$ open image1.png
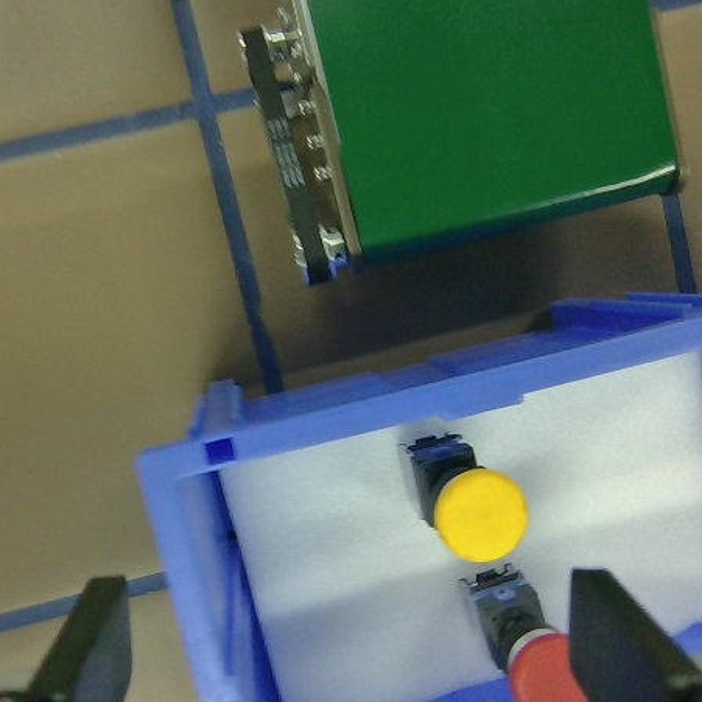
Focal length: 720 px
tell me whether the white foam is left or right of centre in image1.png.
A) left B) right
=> B)
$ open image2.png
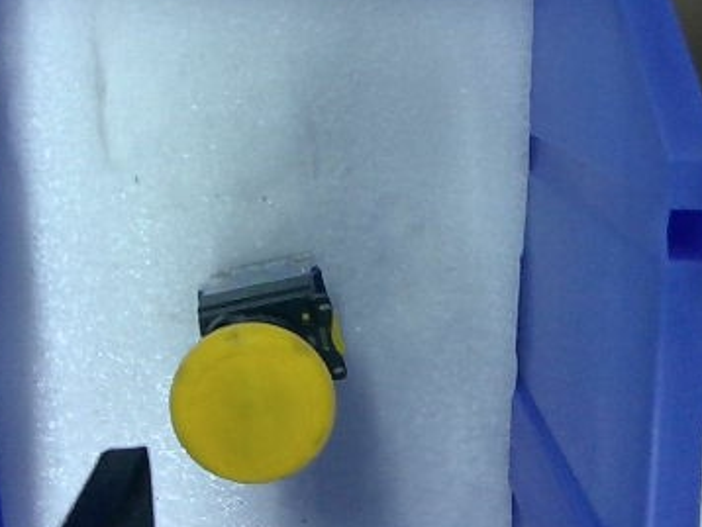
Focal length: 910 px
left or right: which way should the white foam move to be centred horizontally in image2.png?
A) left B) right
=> B)
